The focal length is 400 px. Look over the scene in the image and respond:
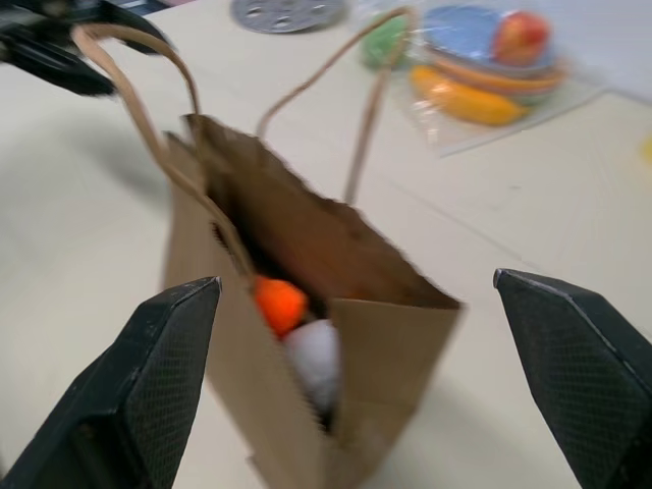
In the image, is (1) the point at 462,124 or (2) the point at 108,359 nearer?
(2) the point at 108,359

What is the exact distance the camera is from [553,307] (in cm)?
7.8

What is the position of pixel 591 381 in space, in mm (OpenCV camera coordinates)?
(46, 23, 67)

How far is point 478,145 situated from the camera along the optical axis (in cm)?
46.9

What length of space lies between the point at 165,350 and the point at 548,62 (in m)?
0.610

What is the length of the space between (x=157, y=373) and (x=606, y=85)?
698 mm

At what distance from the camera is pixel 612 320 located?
0.069 metres

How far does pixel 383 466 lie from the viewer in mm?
224

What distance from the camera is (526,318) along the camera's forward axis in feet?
0.293

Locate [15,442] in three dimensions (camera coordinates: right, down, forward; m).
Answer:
(-0.198, 0.128, 0.258)

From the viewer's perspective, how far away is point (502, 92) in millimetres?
494

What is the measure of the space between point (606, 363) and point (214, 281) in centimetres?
8.1

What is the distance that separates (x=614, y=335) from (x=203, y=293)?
0.080m

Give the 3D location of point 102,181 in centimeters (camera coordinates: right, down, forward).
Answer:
(-22.6, -6.6, 41.1)

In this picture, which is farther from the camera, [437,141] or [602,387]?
[437,141]

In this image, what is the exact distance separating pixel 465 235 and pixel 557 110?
273 mm

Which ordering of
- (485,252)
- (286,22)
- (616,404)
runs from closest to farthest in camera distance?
1. (616,404)
2. (485,252)
3. (286,22)

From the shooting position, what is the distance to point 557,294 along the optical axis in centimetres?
7.7

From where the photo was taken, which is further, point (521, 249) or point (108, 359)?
point (521, 249)

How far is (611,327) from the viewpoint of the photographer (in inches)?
2.64

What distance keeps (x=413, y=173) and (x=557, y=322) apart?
1.233 ft

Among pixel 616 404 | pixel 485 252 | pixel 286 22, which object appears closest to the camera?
pixel 616 404

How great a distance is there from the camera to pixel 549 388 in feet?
0.261
